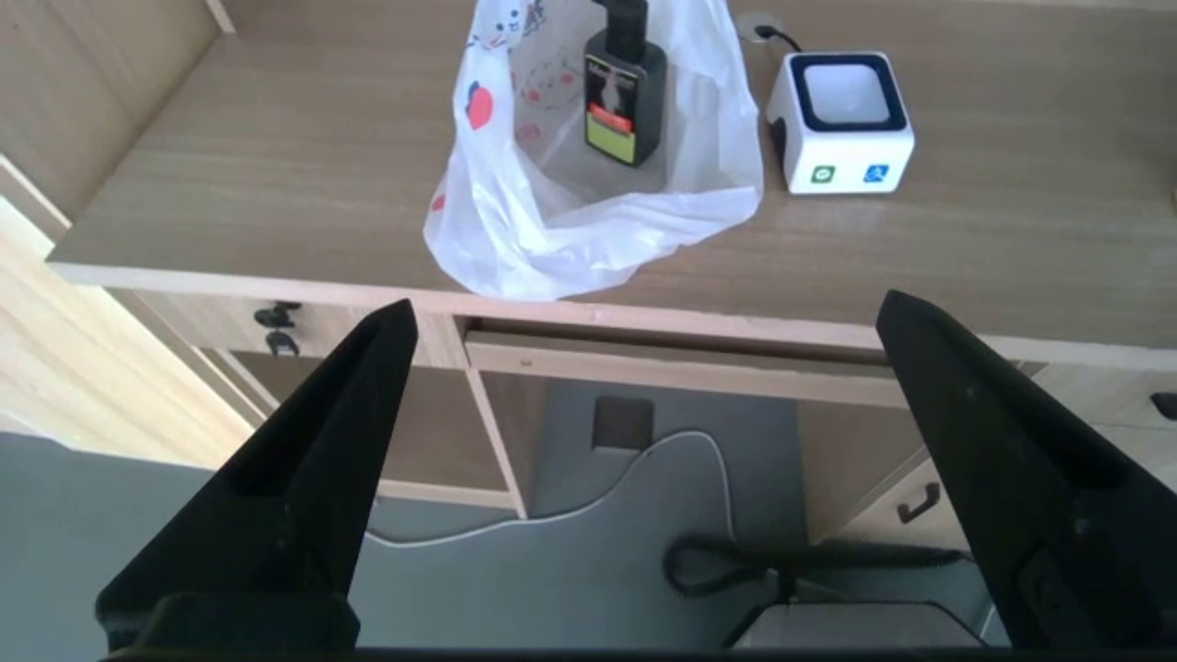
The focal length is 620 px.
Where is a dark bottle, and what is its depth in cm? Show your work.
Position in the image: (622, 57)
Edges: (585, 83), (664, 83)
Apparent size = 664 - 585 = 79 px
Physical size ~ 6.5 cm
Depth = focal length * physical size / apparent size = 620 * 6.5 / 79 = 51.0 cm
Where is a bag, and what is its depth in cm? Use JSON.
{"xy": [548, 219], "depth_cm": 37.5}
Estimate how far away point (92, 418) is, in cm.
94.9
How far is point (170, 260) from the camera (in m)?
0.49
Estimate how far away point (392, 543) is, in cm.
108.1
